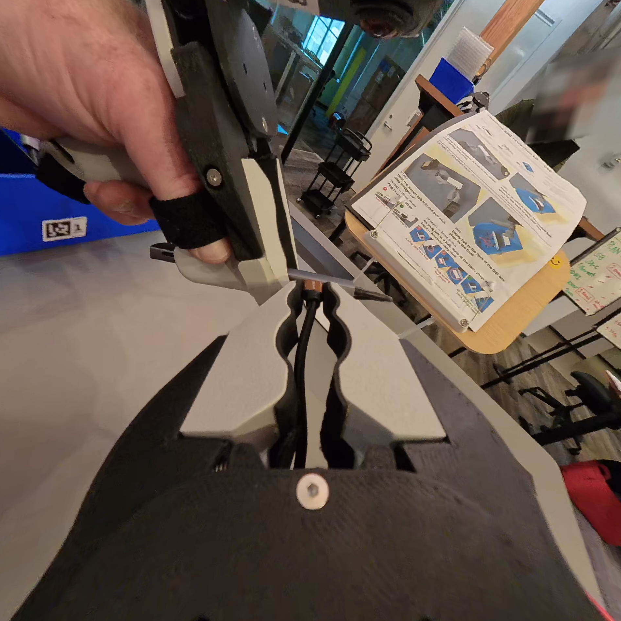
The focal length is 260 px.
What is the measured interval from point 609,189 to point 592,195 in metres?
0.145

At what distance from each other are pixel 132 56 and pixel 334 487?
0.461ft

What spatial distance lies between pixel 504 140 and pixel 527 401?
3.135 meters

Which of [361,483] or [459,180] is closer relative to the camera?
[361,483]

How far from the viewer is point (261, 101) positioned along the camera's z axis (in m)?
0.125

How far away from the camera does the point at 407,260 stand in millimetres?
414

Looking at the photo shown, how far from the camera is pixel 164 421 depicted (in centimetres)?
6.6

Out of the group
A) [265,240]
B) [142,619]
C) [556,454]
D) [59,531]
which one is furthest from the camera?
[556,454]

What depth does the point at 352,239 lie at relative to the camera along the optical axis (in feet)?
9.211

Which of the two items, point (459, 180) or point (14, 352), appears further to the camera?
point (459, 180)

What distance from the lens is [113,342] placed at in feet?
0.917

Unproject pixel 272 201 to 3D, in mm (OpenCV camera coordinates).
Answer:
(-19, -56, 134)

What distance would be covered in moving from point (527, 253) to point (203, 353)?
524 millimetres

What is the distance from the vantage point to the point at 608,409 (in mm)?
2143

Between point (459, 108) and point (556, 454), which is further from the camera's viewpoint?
point (556, 454)

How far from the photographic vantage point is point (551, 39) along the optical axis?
2608 millimetres

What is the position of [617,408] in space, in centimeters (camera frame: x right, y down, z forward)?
(210.4, 67.1, 179.0)

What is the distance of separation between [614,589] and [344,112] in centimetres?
634.2

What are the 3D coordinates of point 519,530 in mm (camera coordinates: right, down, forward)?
(38, 40, 48)

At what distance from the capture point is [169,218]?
0.109 meters

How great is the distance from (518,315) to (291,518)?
0.495m

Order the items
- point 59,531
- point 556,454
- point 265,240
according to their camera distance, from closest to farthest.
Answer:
point 265,240, point 59,531, point 556,454

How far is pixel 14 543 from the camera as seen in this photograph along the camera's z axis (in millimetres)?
173
